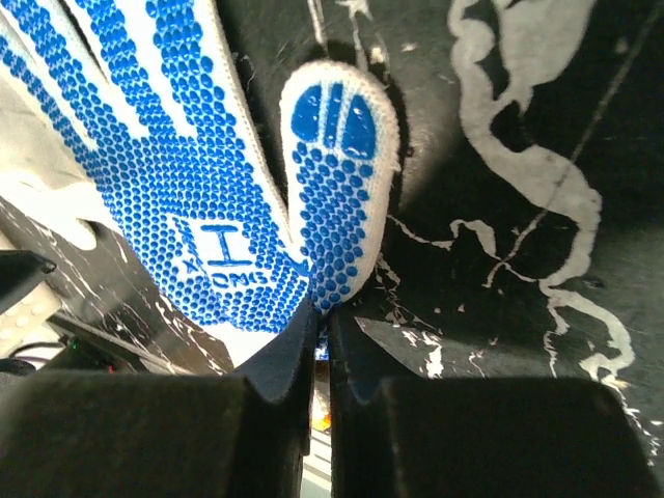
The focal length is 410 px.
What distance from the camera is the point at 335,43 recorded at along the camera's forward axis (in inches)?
3.41

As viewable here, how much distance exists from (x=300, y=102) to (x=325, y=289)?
2.37 inches

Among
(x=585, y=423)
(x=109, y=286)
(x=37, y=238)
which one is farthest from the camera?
(x=37, y=238)

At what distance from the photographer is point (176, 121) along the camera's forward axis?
123mm

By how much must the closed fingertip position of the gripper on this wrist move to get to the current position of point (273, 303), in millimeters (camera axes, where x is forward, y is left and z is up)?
(10, 21, 0)

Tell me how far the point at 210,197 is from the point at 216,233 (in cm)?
1.6

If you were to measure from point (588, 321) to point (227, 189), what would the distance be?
4.27 inches

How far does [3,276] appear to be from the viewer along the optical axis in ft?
0.52

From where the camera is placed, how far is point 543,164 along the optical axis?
8.0cm

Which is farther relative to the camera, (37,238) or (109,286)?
(37,238)

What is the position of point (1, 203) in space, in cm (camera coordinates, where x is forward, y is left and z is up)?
(30.8, 25.4, 3.8)

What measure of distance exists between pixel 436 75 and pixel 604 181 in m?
0.04

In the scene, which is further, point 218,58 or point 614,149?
point 218,58

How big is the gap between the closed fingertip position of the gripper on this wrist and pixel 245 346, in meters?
0.06

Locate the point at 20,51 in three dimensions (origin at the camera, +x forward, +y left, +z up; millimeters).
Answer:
(134, 104, 67)

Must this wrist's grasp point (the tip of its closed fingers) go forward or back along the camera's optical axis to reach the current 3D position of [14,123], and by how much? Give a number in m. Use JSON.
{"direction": "forward", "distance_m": 0.033}

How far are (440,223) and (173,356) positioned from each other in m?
0.28

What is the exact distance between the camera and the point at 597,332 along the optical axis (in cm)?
9.8

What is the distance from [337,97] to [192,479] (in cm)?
8.1

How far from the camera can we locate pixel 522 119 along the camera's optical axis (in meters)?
0.08

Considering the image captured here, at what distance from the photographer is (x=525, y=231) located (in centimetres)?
9.1

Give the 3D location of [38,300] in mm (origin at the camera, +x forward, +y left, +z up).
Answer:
(388, 283, -45)

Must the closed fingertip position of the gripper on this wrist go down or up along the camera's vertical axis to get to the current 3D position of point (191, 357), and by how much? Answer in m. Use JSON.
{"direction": "down", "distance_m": 0.056}

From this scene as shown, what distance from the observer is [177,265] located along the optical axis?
0.17m

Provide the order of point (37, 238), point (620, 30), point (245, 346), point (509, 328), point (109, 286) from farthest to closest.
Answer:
point (37, 238) > point (109, 286) > point (245, 346) > point (509, 328) > point (620, 30)

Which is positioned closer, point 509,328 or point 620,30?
point 620,30

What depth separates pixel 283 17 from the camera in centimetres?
8.9
